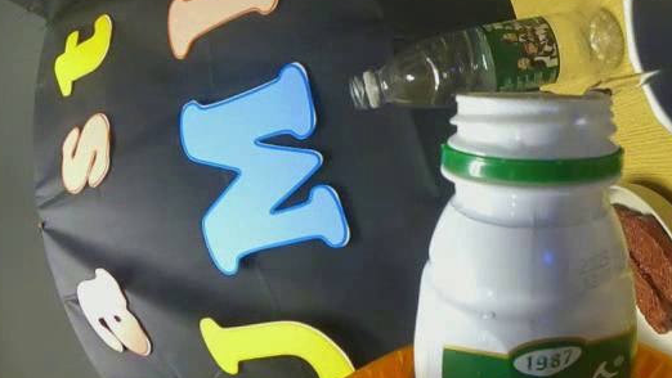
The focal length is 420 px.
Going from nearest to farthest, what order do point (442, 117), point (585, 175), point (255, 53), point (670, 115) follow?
point (585, 175) → point (670, 115) → point (442, 117) → point (255, 53)

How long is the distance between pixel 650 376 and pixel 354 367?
25.45 inches

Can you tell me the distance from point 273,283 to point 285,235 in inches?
3.85

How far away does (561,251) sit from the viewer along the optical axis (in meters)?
0.08

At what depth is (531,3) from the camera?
1.447ft

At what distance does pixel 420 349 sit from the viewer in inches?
4.00

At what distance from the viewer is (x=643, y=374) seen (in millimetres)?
88

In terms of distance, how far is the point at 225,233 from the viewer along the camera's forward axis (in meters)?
0.74

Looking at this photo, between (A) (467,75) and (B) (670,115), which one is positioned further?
(A) (467,75)

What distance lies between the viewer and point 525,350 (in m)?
0.08

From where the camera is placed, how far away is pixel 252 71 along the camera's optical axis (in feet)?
2.39

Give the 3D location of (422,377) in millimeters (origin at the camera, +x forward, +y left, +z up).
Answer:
(102, -18, -58)

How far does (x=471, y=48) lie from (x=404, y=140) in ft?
1.17

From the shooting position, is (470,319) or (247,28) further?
(247,28)

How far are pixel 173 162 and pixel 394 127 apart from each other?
45.0cm

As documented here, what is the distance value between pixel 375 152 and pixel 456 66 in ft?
1.22

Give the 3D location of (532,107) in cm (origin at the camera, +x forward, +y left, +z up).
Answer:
(7.5, -3.8, 1.9)

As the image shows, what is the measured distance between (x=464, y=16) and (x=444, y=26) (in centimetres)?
3.7

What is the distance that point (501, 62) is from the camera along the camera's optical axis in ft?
0.89

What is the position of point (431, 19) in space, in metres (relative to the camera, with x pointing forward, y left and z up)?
(0.619, -0.134, 0.311)

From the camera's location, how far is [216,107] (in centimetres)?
75.3

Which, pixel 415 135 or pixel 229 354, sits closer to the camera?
pixel 415 135

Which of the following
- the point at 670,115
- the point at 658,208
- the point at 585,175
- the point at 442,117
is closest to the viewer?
the point at 585,175
